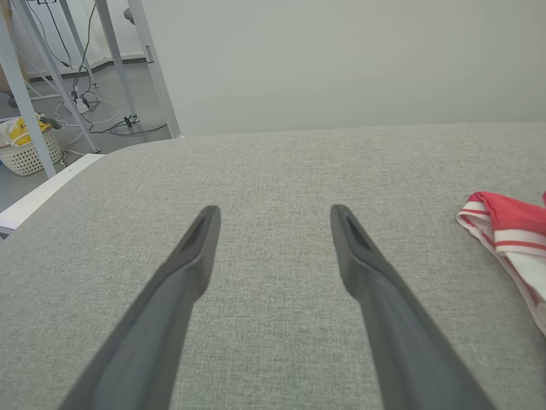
What's the camera depth reading for point x=539, y=102?
a: 55.3 centimeters
b: 26.4 centimeters
a
Find the depth of point x=143, y=15.
a: 252.7 centimeters
b: 53.7 centimeters
c: 116.6 centimeters
b
Distance from point x=143, y=15 to point x=179, y=124?
a: 14.0 centimeters
b: 4.6 centimeters
c: 8.1 centimeters
d: 24.4 centimeters
d
